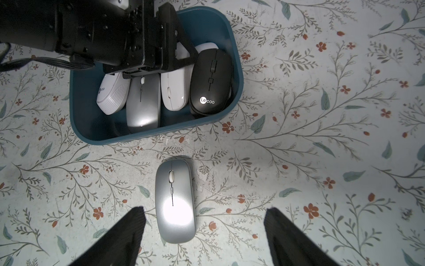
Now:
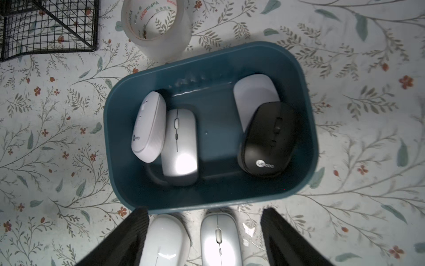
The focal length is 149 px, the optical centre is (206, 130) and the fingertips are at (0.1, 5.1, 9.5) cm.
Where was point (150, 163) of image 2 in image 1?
[114, 118]
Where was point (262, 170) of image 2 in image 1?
[206, 108]
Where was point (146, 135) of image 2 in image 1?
[111, 85]
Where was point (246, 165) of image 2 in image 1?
[193, 105]
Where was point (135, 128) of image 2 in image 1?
[102, 83]
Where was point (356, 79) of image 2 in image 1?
[285, 46]
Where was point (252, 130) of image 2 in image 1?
[194, 72]
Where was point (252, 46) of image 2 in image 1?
[193, 10]
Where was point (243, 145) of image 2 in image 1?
[189, 87]
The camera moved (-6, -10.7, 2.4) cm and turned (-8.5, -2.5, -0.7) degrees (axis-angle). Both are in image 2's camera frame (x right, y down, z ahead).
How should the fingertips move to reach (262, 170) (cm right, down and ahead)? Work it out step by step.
In image 1: (206, 108)
Lens distortion: small
Corrected for the turn = (206, 108) rotated by (8.5, 2.5, 0.7) degrees = (213, 85)
Shift in y = 85 − 170 = -85 px
Pixels from centre = 85 − 130 = -45 px
Depth = (focal length × move down − pixels from centre × move ahead) ÷ shift = (149 × (-10.7) − (-45) × 2.4) ÷ (-85) = (-1594.3 − (-108)) ÷ (-85) = -1486.3 ÷ (-85) = 17.5 cm
Right of the camera ≈ 6.6 cm
Down from the camera ≈ 4.4 cm
From the fingertips = (right, down, depth) − fingertips = (6.6, 4.4, 17.5) − (0.1, 5.1, 9.5) = (6.5, -0.7, 8.0) cm
Between the fingers? no
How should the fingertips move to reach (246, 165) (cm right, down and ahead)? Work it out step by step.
In image 1: (193, 105)
Lens distortion: small
Corrected for the turn = (193, 105) rotated by (8.5, 2.5, 0.7) degrees = (200, 81)
Shift in y = 81 − 165 = -84 px
Pixels from centre = 81 − 130 = -49 px
Depth = (focal length × move down − pixels from centre × move ahead) ÷ shift = (149 × (-10.7) − (-49) × 2.4) ÷ (-84) = (-1594.3 − (-117.6)) ÷ (-84) = -1476.7 ÷ (-84) = 17.6 cm
Right of the camera ≈ 4.7 cm
Down from the camera ≈ 3.8 cm
From the fingertips = (right, down, depth) − fingertips = (4.7, 3.8, 17.6) − (0.1, 5.1, 9.5) = (4.6, -1.3, 8.1) cm
Between the fingers? no
